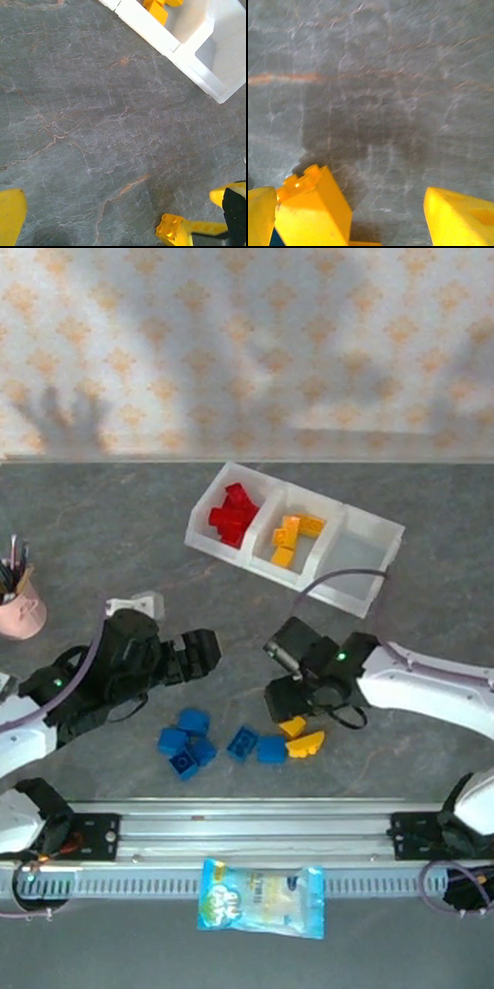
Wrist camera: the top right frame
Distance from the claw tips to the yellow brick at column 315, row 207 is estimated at 2.5cm.
